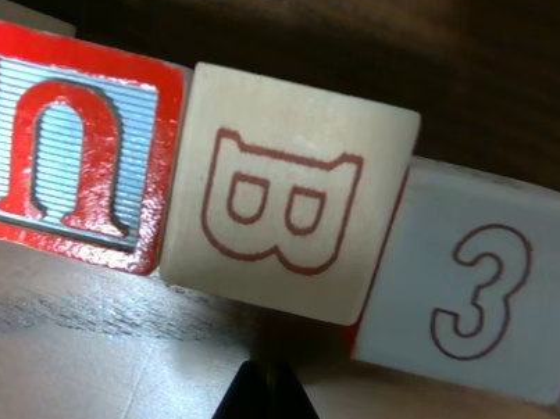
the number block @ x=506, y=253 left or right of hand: right
